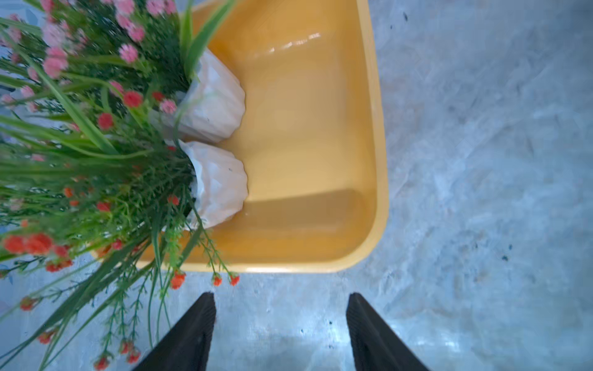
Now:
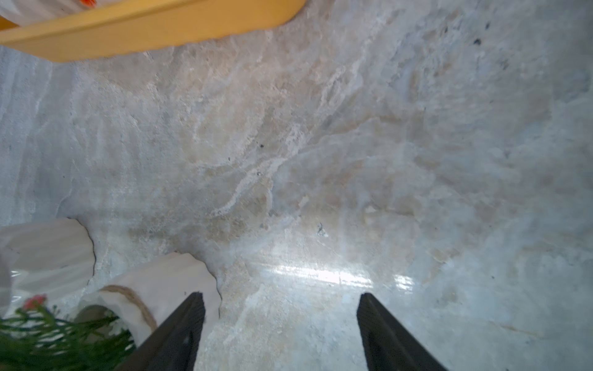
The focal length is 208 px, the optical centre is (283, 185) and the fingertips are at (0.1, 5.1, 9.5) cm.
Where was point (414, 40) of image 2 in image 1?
[451, 251]
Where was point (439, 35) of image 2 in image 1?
[471, 249]
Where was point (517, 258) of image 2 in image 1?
out of view
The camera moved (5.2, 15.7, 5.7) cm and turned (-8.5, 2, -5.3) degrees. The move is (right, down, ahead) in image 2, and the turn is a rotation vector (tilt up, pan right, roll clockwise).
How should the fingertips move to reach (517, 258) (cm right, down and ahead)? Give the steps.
In image 1: out of view, so can't triangulate
Depth by eye ≈ 16.1 cm
Right of the camera ≈ 18.1 cm
Down from the camera ≈ 5.3 cm
Offset = (right, down, depth) - fingertips = (18.1, 5.3, 16.1) - (0.1, 5.1, 9.5) = (18.0, 0.2, 6.6) cm
Between the fingers? no
